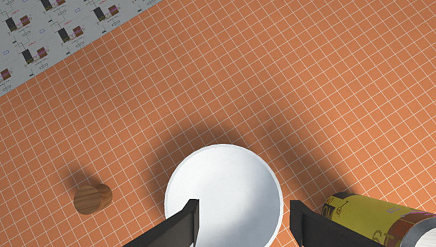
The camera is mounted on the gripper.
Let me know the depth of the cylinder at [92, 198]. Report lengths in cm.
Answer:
The cylinder at [92, 198] sits about 26.1 centimeters away.
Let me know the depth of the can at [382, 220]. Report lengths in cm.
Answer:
The can at [382, 220] sits about 17.2 centimeters away.
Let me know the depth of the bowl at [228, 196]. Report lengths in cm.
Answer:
The bowl at [228, 196] sits about 27.6 centimeters away.
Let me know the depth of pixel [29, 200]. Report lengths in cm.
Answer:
Pixel [29, 200] sits about 29.0 centimeters away.
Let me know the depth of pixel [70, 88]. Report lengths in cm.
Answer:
Pixel [70, 88] sits about 30.8 centimeters away.
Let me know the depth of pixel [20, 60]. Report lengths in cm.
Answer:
Pixel [20, 60] sits about 126.3 centimeters away.
